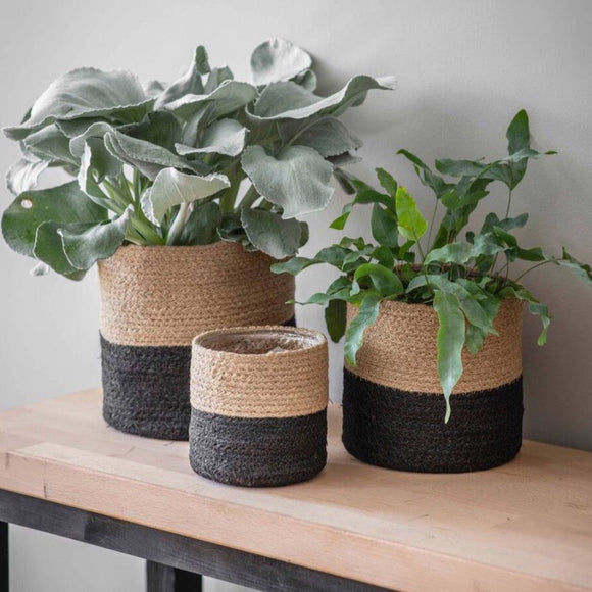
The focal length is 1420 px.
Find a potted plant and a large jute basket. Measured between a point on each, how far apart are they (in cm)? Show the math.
Potted plant: at (177, 205), depth: about 166.6 cm
Large jute basket: at (170, 324), depth: about 162.3 cm
Offset across the image: about 13.8 cm
Depth offset = 166.6 - 162.3 = 4.3 cm
Straight-line distance = sqrt(offset across the image^2 + depth offset^2) = sqrt(13.8^2 + 4.3^2) = 14.5 cm
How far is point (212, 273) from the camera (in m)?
1.622
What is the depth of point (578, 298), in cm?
161.7
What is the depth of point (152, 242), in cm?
165.2
